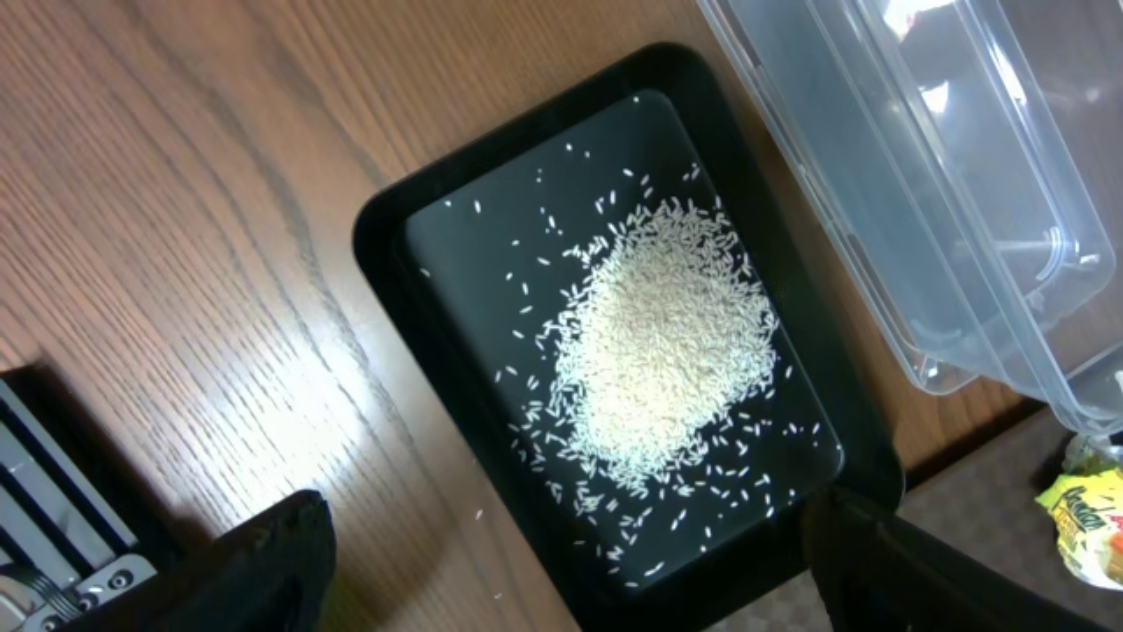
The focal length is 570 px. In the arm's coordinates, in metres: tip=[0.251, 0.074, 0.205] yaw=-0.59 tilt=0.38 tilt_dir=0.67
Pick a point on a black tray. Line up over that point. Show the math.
Black tray: at (644, 116)
Spot straight below the gripper: (515, 340)
Gap right in the picture ≈ 0.067 m
Gap up in the picture ≈ 0.118 m
Picture right, in the arm's axes = (cos(yaw), sin(yaw)) = (cos(-0.59), sin(-0.59)) = (0.831, -0.556)
Picture up, in the arm's axes = (-sin(yaw), cos(yaw)) = (0.556, 0.831)
Move = gap right × picture right + gap up × picture up = 0.067 × (0.831, -0.556) + 0.118 × (0.556, 0.831) = (0.121, 0.061) m
Goal = tip + move = (0.251, 0.074) + (0.121, 0.061) = (0.372, 0.135) m
Length of the move = √(0.121² + 0.061²) = 0.136 m
Already lined up (within 0.02 m)? 0.136 ≥ 0.02, so no
